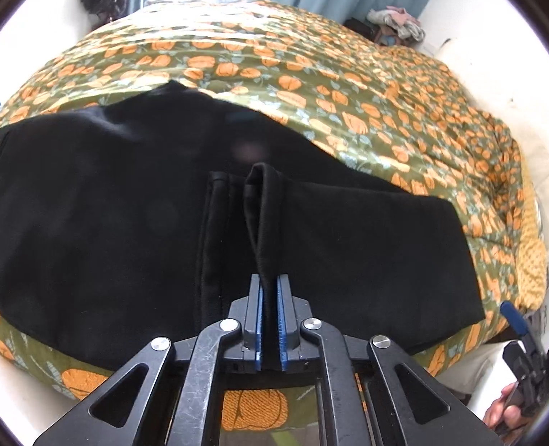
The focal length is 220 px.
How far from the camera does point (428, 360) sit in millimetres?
148

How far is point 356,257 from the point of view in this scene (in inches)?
6.07

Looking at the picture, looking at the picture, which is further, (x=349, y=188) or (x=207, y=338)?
(x=349, y=188)

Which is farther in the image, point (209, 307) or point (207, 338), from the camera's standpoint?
point (209, 307)

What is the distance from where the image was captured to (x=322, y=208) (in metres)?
0.160

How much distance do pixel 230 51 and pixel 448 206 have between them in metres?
0.419

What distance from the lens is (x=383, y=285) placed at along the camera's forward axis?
152mm

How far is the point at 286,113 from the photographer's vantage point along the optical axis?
0.259 m

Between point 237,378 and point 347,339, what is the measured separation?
7.9 cm

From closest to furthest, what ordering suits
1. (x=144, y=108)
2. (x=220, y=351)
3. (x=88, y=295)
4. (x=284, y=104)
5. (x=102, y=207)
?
(x=220, y=351) → (x=88, y=295) → (x=102, y=207) → (x=144, y=108) → (x=284, y=104)

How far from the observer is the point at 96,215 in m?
0.120

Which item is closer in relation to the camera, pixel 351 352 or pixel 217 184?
pixel 351 352

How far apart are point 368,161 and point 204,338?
25.5cm

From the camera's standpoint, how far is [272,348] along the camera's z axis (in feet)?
0.353

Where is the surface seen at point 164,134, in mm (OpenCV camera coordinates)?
(-95, -77, 165)

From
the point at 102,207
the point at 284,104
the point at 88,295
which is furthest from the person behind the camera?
the point at 284,104

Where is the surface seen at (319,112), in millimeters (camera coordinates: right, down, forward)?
(66, -161, 292)

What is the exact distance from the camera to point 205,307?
11.6 centimetres

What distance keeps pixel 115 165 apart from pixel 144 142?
32 mm

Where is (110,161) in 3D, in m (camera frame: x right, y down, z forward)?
(-0.133, -0.050, 0.140)

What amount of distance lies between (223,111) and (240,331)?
17.8 cm

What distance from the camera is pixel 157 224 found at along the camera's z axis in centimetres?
13.3

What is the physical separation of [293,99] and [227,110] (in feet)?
0.497
